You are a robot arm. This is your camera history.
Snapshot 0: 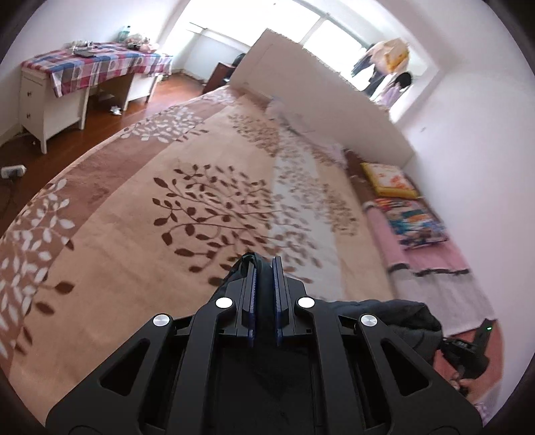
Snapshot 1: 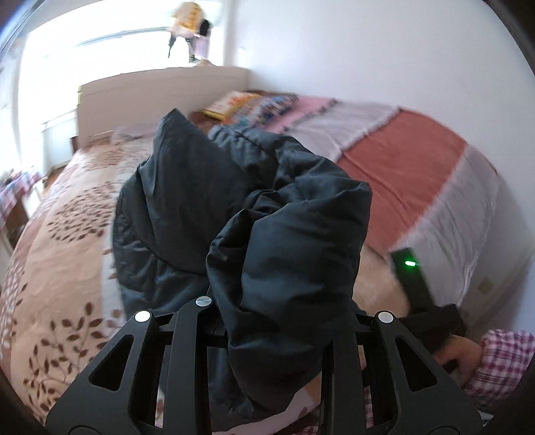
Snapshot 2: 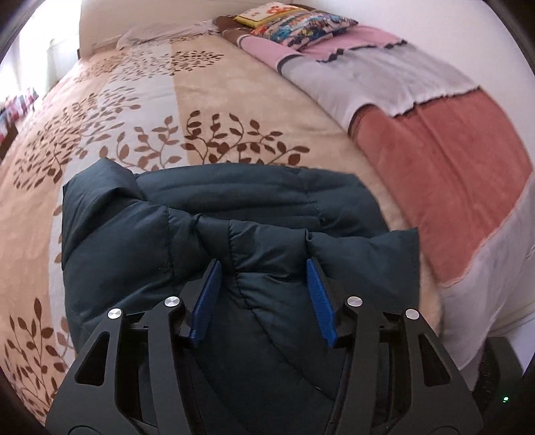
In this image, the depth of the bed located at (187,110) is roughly 14.3in.
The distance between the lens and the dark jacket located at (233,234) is 5.0in.
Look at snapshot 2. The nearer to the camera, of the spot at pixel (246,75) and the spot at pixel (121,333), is the spot at pixel (121,333).
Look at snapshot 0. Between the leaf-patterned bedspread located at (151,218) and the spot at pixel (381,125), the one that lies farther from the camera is the spot at pixel (381,125).
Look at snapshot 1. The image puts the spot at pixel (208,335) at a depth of 2.6in.
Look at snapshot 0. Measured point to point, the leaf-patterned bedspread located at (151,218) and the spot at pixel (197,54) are 143.0in apart.
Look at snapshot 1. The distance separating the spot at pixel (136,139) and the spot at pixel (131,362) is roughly 64.3in.
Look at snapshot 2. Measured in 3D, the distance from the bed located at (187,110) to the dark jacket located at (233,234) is 14.0in.
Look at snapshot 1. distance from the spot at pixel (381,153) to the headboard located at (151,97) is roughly 72.0in
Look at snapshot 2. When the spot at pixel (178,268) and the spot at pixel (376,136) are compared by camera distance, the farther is the spot at pixel (376,136).
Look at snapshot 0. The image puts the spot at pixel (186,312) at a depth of 10.0in.
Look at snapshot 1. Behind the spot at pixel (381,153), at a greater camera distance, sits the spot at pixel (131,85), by 24.6in.
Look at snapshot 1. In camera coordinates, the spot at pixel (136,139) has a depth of 49.0in.
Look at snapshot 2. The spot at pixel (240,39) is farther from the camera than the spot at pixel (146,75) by 9.5in.
